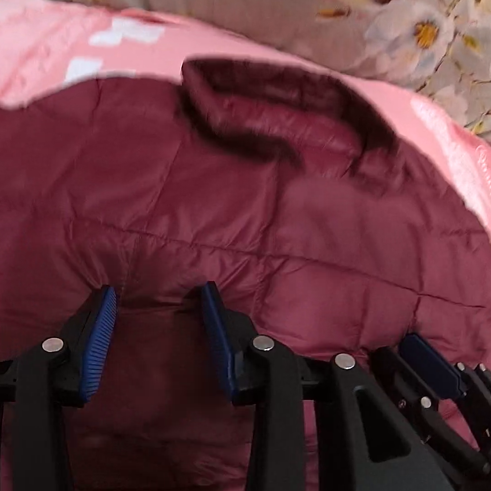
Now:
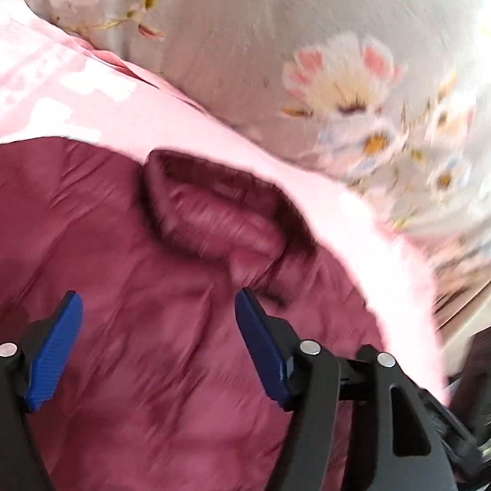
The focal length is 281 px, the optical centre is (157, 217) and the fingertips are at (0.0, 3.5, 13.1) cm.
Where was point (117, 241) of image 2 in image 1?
[164, 148]
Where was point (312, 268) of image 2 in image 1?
[397, 161]
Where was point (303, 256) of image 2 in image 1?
[383, 150]
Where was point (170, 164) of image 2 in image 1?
[211, 74]
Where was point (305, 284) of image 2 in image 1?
[393, 176]
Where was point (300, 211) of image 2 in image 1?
[364, 99]
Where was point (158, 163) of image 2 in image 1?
[194, 72]
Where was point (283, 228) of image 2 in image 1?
[355, 126]
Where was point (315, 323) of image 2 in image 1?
[416, 216]
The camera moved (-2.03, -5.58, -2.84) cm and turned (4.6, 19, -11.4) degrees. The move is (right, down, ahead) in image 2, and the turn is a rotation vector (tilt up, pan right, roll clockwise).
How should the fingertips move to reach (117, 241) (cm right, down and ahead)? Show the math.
In image 1: (164, 148)
Lens distortion: small
With the camera's turn undone = (164, 148) rotated by (-4.6, -19, 11.4) degrees = (81, 163)
Disparity in y = 163 - 241 = -78 px
Pixels from centre = 163 - 217 = -54 px
Depth = (focal length × move down - pixels from centre × move ahead) / disparity = (281 × (-5.58) - (-54) × (-2.84)) / (-78) = (-1567.98 - 153.36) / (-78) = -1721.34 / (-78) = 22.1 cm
Right of the camera = (x - centre x) × depth / focal length = (117 - 157) × 22.1 / 281 = -3.1 cm
Down from the camera = (y - centre y) × depth / focal length = (241 - 217) × 22.1 / 281 = 1.9 cm
Offset = (right, down, depth) - fingertips = (-3.1, 1.9, 22.1) - (0.0, 3.5, 13.1) = (-3.1, -1.6, 9.0) cm
Between the fingers? no
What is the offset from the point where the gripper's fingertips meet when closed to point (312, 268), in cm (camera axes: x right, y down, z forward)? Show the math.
In image 1: (397, 161)
Lens distortion: too large to triangulate
Estimated depth ≈ 28.9 cm
Right of the camera ≈ 18.2 cm
Down from the camera ≈ 6.0 cm
Offset = (right, down, depth) - fingertips = (18.2, 6.0, 28.9) - (0.0, 3.5, 13.1) = (18.2, 2.5, 15.8) cm
Between the fingers? no
